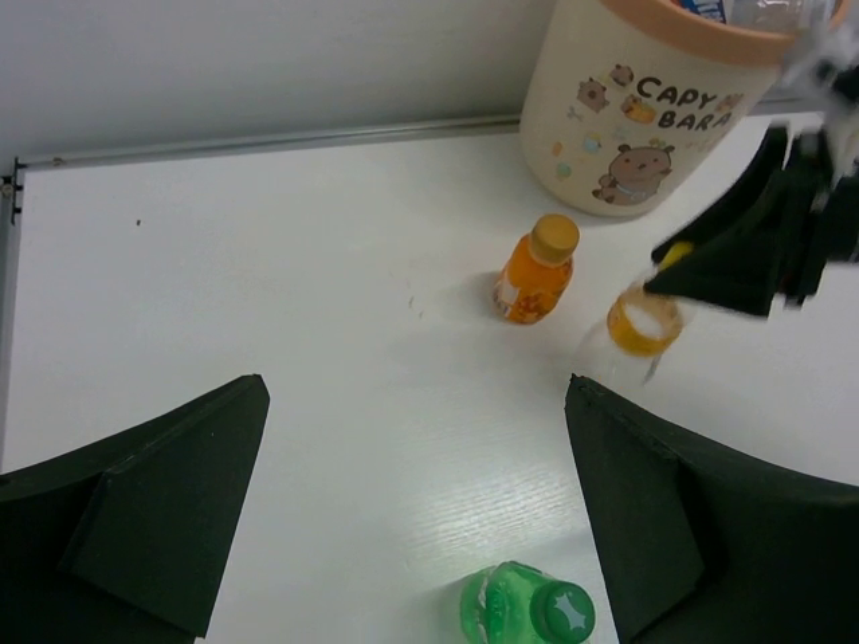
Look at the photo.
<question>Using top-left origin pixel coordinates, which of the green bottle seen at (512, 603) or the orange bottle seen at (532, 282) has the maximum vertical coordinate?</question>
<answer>the green bottle</answer>
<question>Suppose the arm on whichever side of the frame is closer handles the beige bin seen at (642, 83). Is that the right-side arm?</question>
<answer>yes</answer>
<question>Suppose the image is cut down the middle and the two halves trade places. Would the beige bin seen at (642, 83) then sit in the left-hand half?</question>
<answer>yes</answer>
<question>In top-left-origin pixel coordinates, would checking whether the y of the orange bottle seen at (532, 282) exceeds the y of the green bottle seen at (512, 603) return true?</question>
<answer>no</answer>
